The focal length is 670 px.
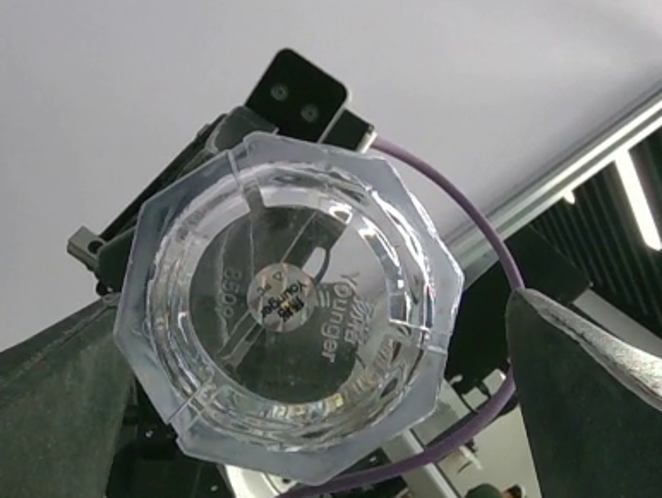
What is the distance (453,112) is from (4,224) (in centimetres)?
45.7

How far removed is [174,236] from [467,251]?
0.66 meters

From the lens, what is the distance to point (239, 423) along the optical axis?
0.427ft

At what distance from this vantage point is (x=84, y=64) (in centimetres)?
57.0

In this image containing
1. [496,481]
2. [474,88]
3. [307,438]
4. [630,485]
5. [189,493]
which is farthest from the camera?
[496,481]

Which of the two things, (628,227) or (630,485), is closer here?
(630,485)

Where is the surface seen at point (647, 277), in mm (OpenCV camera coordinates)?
(1850, 164, 3953)

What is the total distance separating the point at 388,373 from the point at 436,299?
0.02 metres

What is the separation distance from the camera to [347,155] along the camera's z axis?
13.0 centimetres

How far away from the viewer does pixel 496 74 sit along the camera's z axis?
70.0cm

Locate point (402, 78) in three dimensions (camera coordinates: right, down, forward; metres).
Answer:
(0.071, -0.172, 0.669)

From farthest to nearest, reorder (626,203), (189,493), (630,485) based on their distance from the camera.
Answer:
(626,203)
(189,493)
(630,485)

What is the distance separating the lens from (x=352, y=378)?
0.13m

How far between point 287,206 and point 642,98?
755 mm

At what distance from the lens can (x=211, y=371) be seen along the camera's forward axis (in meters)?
0.13

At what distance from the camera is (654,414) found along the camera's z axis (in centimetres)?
8.4

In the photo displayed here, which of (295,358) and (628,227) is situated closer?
(295,358)

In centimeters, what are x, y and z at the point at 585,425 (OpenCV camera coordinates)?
(4.0, 2.7, 10.6)

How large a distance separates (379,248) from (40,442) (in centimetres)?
6.7

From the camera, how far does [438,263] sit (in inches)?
5.08

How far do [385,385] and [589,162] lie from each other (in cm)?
69.9

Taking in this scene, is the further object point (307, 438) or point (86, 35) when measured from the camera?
point (86, 35)

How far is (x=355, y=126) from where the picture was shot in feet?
1.08
